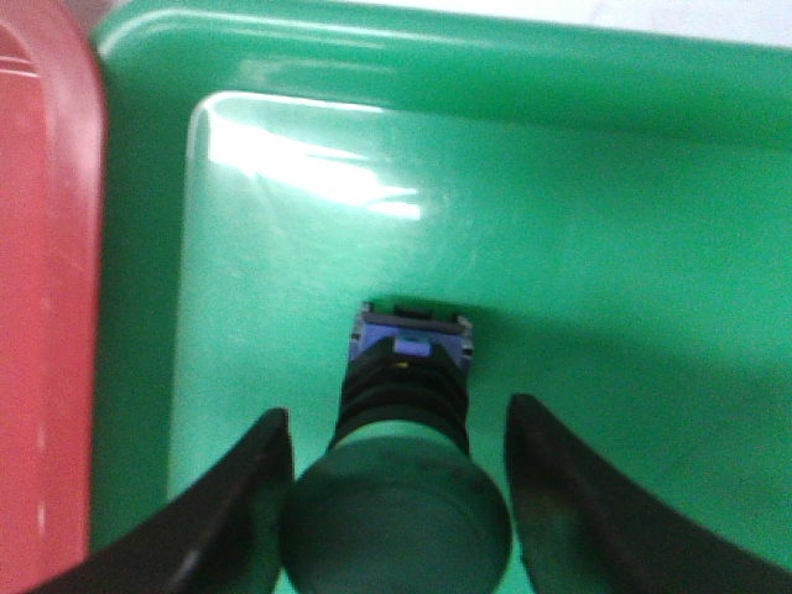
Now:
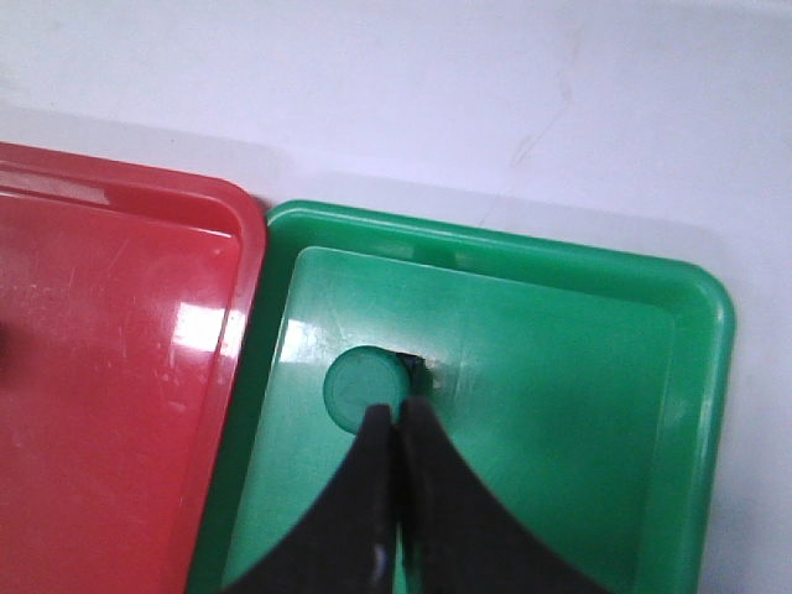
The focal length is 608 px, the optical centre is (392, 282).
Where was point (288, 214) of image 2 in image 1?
[144, 27]
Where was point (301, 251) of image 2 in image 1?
[198, 106]
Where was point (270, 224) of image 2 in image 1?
[106, 53]
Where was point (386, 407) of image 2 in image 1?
on the gripper
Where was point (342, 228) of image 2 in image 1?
[278, 48]
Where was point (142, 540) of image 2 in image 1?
out of view
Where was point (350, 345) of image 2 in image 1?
[334, 296]
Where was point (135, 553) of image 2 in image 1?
out of view
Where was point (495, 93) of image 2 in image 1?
out of view
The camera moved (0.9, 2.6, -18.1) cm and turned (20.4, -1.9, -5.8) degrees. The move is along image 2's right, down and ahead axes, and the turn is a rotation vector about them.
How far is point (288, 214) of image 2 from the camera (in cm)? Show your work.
In image 1: (144, 27)
Lens distortion: small
Corrected for the turn = (144, 27) rotated by (-20.4, 1.9, 5.8) degrees = (201, 238)
Shift in x = 201 - 288 = -87 px
Pixels from centre = 201 - 392 = -191 px
Depth = (focal length × move right - pixels from centre × move ahead) / shift = (608 × 0.9 - (-191) × (-18.1)) / (-87) = (547.2 - 3457.1) / (-87) = -2909.9 / (-87) = 33.4 cm
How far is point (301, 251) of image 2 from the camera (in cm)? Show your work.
In image 1: (198, 106)
Lens distortion: small
Corrected for the turn = (198, 106) rotated by (-20.4, 1.9, 5.8) degrees = (235, 311)
Shift in x = 235 - 301 = -66 px
Pixels from centre = 235 - 392 = -157 px
Depth = (focal length × move right - pixels from centre × move ahead) / shift = (608 × 0.9 - (-157) × (-18.1)) / (-66) = (547.2 - 2841.7) / (-66) = -2294.5 / (-66) = 34.8 cm
